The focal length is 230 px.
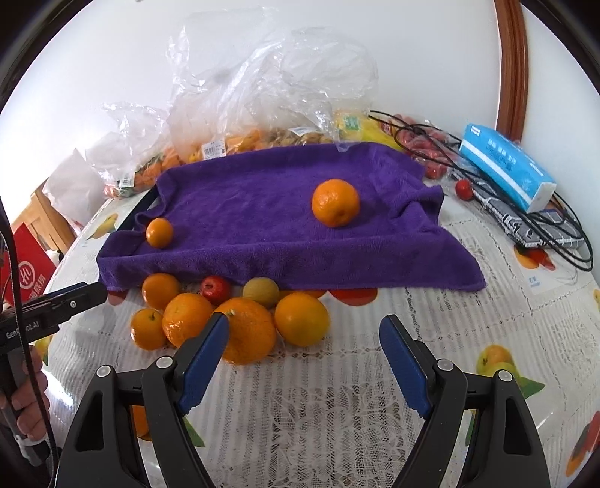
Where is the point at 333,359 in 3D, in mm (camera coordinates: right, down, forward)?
(19, 66, 136)

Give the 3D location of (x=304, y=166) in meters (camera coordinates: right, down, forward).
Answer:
(0.000, -0.125, 0.307)

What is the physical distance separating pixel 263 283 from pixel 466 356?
0.15 metres

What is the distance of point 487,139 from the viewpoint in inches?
8.65

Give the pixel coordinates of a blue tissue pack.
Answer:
(506, 169)

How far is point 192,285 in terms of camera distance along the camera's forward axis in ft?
0.60

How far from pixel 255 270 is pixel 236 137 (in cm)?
28.4

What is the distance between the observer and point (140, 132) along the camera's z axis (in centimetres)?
25.6

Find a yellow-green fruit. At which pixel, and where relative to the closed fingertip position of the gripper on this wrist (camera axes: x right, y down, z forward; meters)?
(261, 292), offset (-0.031, -0.011, 0.029)

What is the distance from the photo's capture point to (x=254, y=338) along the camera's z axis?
120 millimetres

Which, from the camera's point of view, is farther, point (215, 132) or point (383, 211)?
point (215, 132)

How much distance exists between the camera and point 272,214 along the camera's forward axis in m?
0.24

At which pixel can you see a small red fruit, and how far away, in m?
(215, 290), 0.160 m

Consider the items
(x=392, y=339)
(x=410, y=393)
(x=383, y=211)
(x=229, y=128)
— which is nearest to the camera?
(x=410, y=393)

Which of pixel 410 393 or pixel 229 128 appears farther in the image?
pixel 229 128

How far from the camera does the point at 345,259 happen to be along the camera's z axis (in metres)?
0.16

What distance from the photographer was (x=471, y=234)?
7.72 inches

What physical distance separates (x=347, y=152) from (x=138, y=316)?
0.30 meters

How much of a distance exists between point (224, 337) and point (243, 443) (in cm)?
7.1

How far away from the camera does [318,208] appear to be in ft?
0.66
